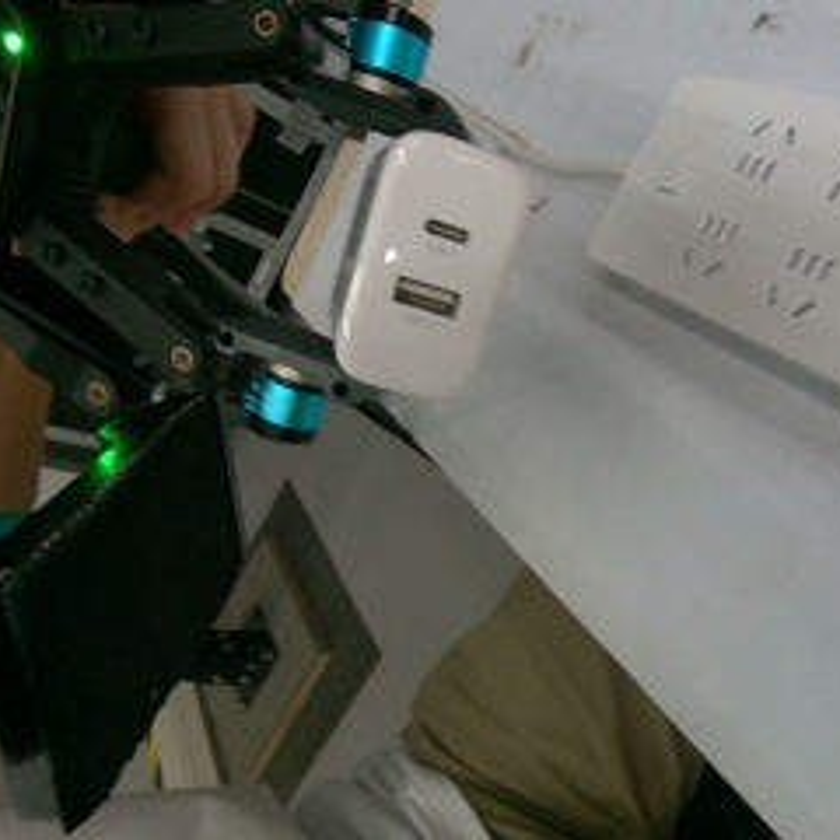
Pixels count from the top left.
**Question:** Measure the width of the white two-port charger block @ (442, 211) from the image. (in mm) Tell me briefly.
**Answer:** The breadth of the white two-port charger block @ (442, 211) is about 29 mm.

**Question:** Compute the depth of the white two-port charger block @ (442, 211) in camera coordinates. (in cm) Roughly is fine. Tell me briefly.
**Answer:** The z-distance from the camera to the white two-port charger block @ (442, 211) is 14 cm.

